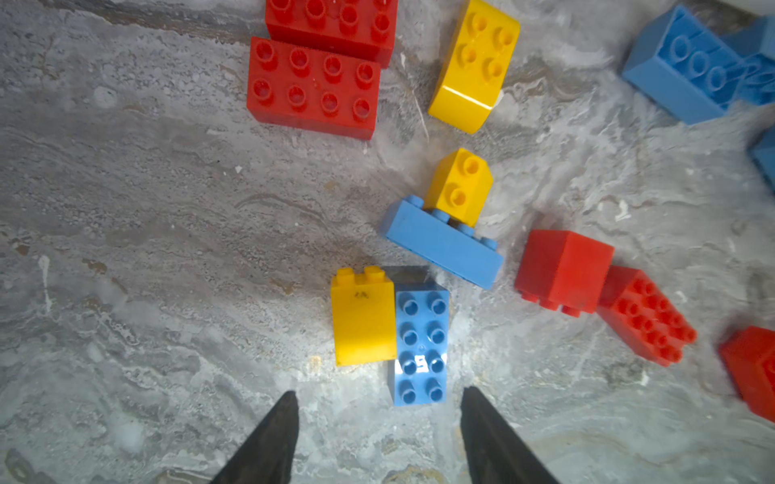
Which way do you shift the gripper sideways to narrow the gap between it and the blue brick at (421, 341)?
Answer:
right
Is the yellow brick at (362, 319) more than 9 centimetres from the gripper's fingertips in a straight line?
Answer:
nope
